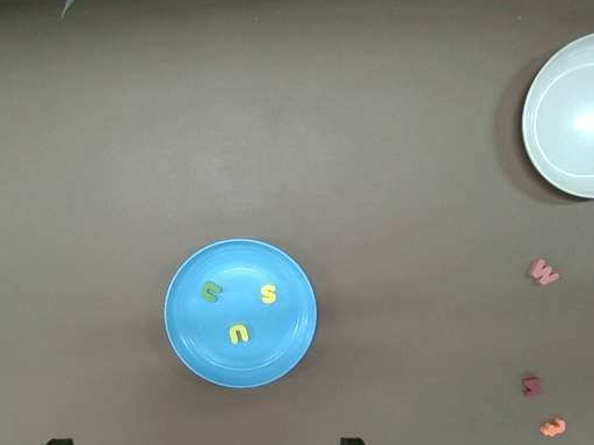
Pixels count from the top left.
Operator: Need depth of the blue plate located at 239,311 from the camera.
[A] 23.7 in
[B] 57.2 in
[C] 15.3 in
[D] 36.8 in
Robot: A
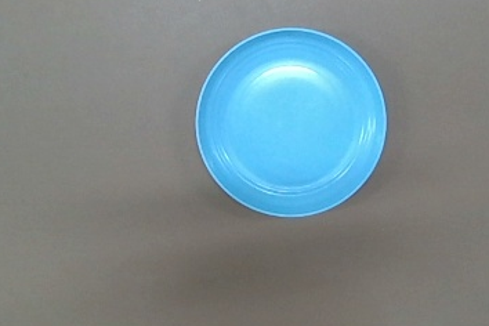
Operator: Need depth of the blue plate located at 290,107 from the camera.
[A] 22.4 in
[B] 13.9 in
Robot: A
